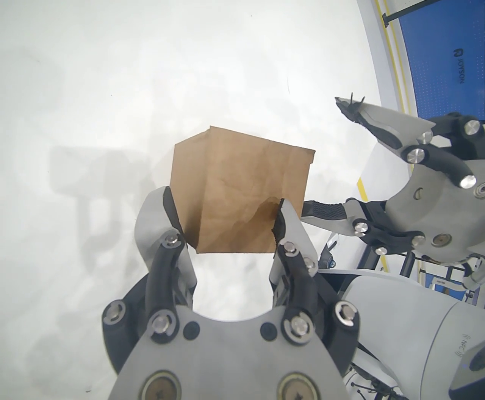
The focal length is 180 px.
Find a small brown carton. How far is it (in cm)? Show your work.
Pixel: (242, 182)
Edges: (220, 252), (248, 135)
Apparent size = √((248 - 220)² + (252 - 135)²) = 120 px
Physical size ≈ 8.0 cm
Distance from the camera = focal length × physical size / apparent size = 180 × 8.0 / 120 = 12.0 cm
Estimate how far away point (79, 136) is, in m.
0.133
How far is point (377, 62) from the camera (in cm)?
185.4
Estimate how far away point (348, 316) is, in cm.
6.7
